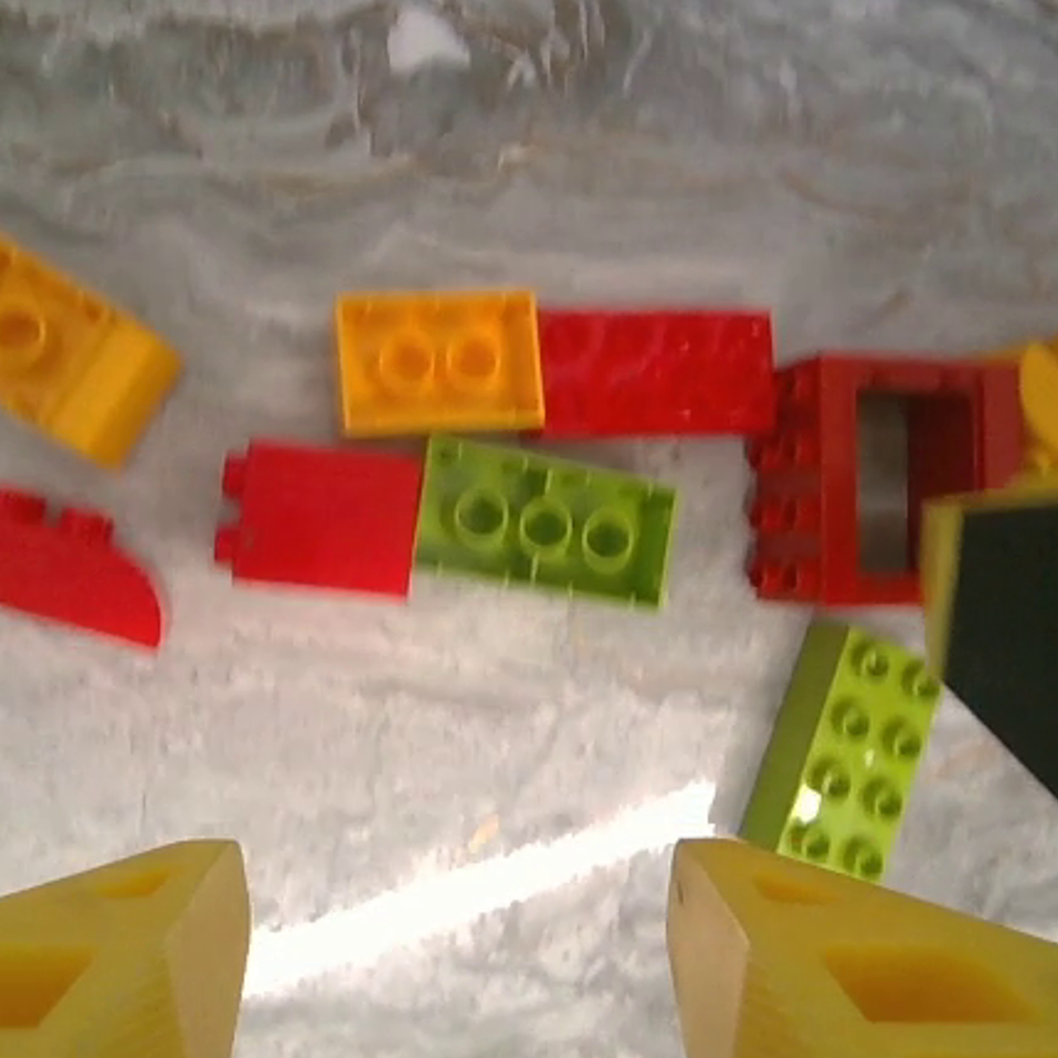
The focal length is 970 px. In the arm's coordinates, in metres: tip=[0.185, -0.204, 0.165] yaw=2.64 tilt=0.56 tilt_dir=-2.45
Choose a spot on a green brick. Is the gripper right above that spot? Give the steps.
Green brick: pixel (852, 736)
Spot straight below the gripper: (320, 713)
Gap right in the picture ≈ 0.134 m
Gap up in the picture ≈ -0.007 m
Picture right, in the arm's axes = (cos(yaw), sin(yaw)) = (cos(2.64), sin(2.64)) = (-0.877, 0.481)
Picture up, in the arm's axes = (-sin(yaw), cos(yaw)) = (-0.481, -0.877)
Move = gap right · picture right + gap up · picture up = 0.134 · (-0.877, 0.481) + (-0.007) · (-0.481, -0.877) = (-0.114, 0.071) m
Goal = tip + move = (0.185, -0.204) + (-0.114, 0.071) = (0.071, -0.133) m
Distance to move = √((-0.114)² + 0.071²) = 0.134 m
Lined up (within 0.02 m)? 0.134 ≥ 0.02, so no
